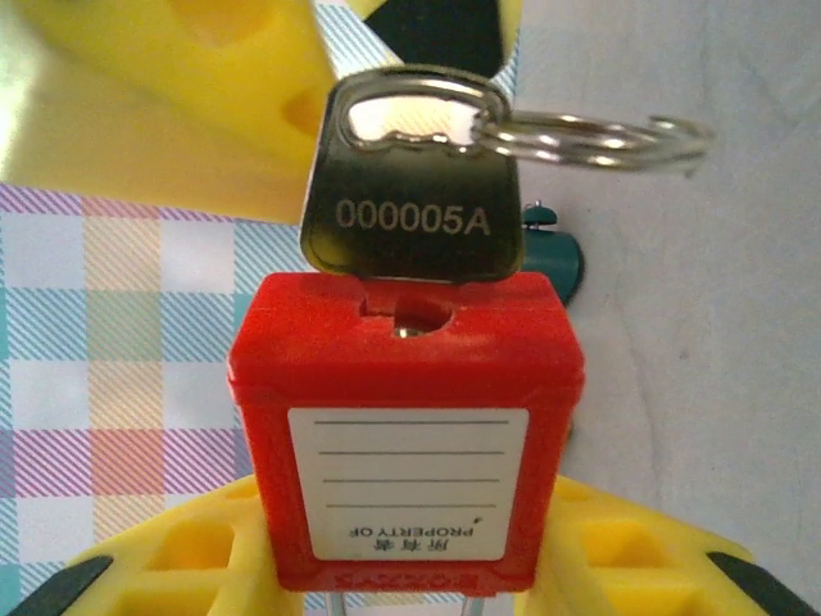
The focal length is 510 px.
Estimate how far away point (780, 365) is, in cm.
24.5
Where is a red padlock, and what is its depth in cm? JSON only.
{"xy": [408, 385], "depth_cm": 5.4}
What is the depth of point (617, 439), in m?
0.38
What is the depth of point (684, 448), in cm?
31.0
